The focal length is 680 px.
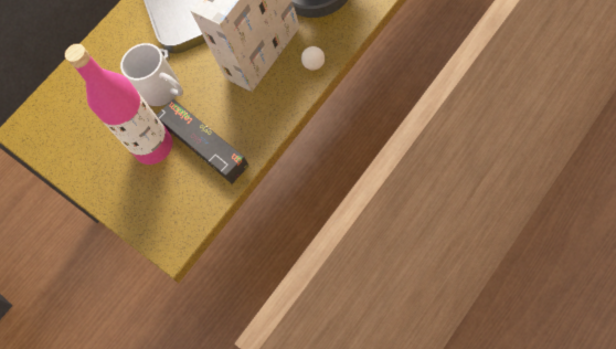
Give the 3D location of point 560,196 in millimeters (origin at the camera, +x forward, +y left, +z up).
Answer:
(1849, -685, -58)

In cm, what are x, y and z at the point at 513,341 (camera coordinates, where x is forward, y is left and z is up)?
(171.5, -51.7, -42.0)

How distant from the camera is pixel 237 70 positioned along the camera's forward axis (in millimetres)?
1207

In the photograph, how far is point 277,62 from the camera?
1.28 m

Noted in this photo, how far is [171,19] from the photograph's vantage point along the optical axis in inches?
53.88

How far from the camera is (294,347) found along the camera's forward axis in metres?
0.64

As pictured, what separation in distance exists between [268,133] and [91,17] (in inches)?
26.68

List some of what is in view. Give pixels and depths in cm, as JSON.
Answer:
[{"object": "mug", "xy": [158, 82], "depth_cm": 122.9}, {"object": "ball", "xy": [312, 57], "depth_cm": 122.5}, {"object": "bottle", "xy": [121, 108], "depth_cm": 107.3}, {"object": "box", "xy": [247, 14], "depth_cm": 113.5}]

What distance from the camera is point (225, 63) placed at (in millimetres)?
1215

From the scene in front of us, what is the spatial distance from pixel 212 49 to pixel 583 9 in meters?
0.60

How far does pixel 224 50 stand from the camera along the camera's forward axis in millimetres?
1162

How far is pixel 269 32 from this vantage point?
48.08 inches

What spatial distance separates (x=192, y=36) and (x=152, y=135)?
0.801 ft

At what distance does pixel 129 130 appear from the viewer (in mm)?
1125
